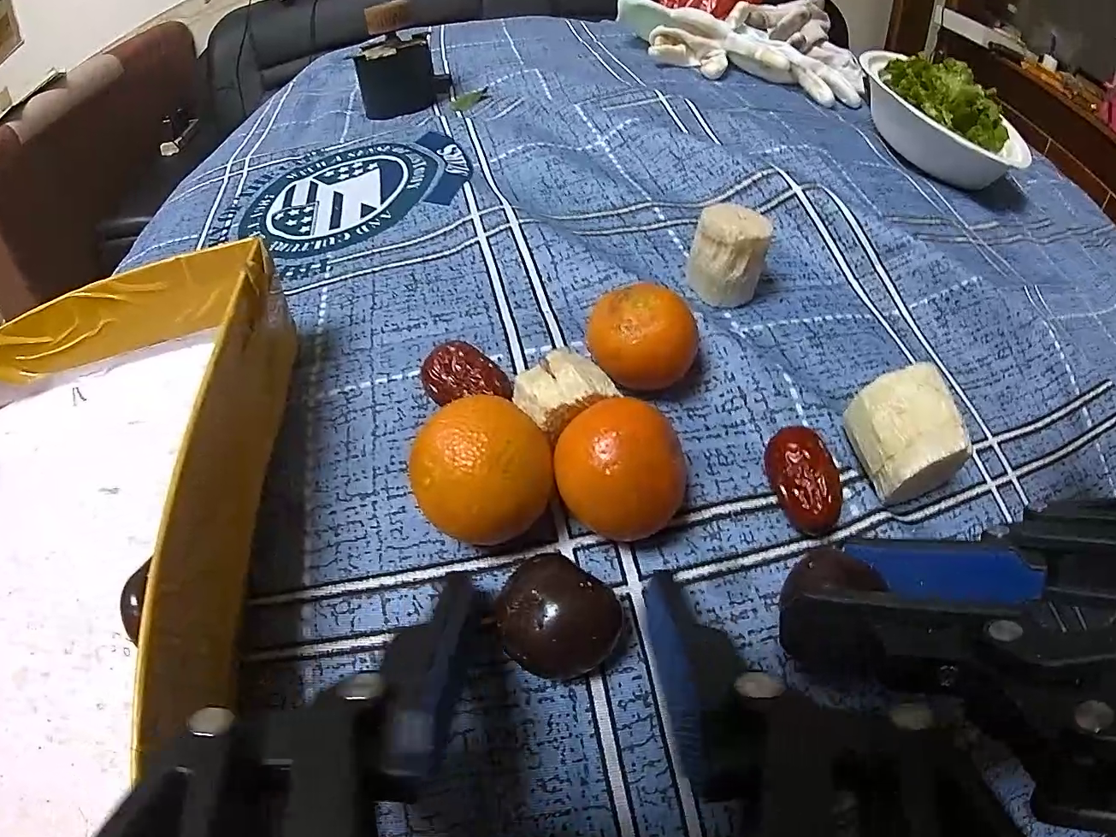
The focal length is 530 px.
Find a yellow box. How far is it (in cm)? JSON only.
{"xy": [192, 437], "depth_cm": 10.2}
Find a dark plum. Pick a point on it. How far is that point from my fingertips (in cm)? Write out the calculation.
Where the fingertips would meet: pixel (558, 587), depth ≈ 13.1 cm
Dark plum: pixel (558, 616), depth ≈ 10.6 cm
Forward = object depth - fingertip depth = 10.6 - 13.1 = -2.5 cm
Right of the fingertips ≈ 0.0 cm
Down from the fingertips ≈ 0.0 cm
Distance = sqrt(forward^2 + right^2 + down^2) = sqrt((-2.5)^2 + 0.0^2 + 0.0^2) = 2.5 cm
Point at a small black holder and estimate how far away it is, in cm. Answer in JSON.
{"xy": [393, 78], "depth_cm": 29.6}
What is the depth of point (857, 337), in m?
0.18
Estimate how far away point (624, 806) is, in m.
0.10
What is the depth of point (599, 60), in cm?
38.0
